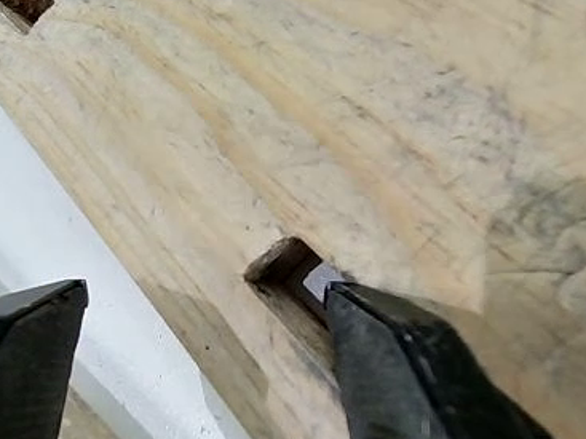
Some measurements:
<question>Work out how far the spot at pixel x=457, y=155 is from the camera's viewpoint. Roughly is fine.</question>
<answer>0.10 m</answer>
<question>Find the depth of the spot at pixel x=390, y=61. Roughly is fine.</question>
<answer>0.11 m</answer>
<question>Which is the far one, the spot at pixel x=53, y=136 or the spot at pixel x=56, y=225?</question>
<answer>The spot at pixel x=56, y=225</answer>
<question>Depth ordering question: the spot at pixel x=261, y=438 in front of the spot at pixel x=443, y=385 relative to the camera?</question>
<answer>Nope</answer>
